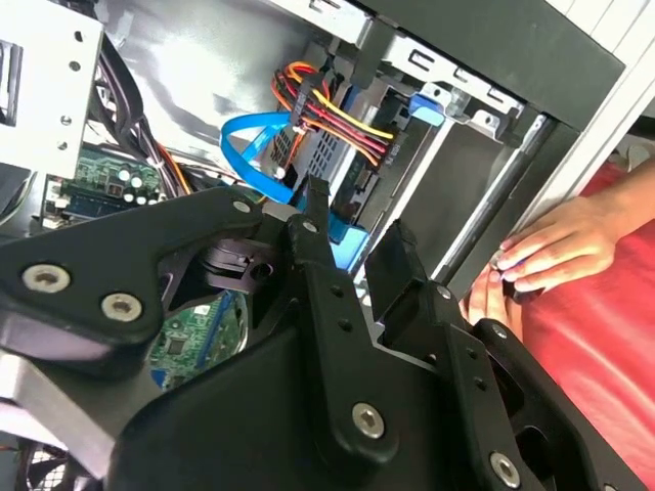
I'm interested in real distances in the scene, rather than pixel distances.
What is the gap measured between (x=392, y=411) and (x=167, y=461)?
0.036m

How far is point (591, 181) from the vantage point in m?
0.561

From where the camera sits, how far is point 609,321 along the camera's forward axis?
1.920 feet

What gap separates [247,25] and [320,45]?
5.8 cm

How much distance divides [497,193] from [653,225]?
1.746 ft

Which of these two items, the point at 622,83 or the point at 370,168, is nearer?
the point at 370,168

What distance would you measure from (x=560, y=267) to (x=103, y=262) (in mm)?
496

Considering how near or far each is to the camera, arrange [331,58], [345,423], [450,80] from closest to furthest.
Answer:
[345,423] < [450,80] < [331,58]

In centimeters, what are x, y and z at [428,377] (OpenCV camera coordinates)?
(2.3, 3.0, 9.0)

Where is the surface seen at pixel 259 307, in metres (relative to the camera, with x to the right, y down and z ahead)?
(-0.019, 0.019, 0.116)

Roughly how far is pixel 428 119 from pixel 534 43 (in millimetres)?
54

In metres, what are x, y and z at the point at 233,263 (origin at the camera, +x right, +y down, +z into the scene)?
(-0.026, 0.006, 0.113)

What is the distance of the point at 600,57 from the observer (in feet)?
0.625

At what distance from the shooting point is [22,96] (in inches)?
5.55

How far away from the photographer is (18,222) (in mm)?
314

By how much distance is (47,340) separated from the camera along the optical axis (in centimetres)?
6.1

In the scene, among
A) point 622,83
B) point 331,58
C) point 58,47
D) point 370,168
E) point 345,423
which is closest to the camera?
point 345,423

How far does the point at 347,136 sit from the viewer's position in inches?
7.65

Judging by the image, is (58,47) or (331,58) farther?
(331,58)

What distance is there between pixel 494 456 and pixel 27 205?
0.358 m

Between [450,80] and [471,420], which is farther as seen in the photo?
[450,80]

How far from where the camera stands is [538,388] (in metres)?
0.101

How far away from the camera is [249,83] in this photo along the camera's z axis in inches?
12.49
